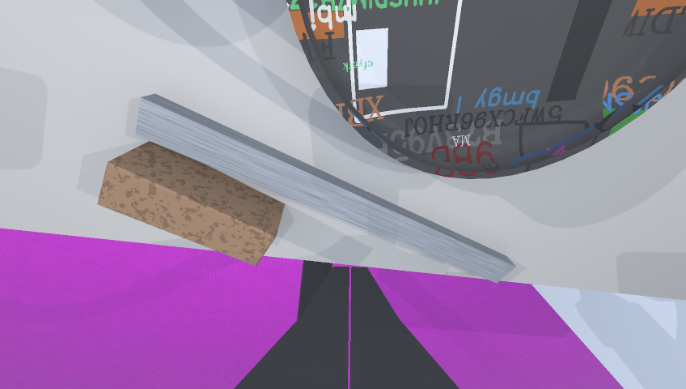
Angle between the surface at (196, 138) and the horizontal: 0 deg
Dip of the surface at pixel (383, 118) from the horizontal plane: 27 deg
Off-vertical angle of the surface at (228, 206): 0 deg
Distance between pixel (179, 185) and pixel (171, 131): 2.4 centimeters
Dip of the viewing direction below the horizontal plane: 60 deg
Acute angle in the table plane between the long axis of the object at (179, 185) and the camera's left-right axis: 34 deg
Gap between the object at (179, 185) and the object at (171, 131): 0.4 centimeters
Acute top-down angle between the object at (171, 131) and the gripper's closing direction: 29 deg
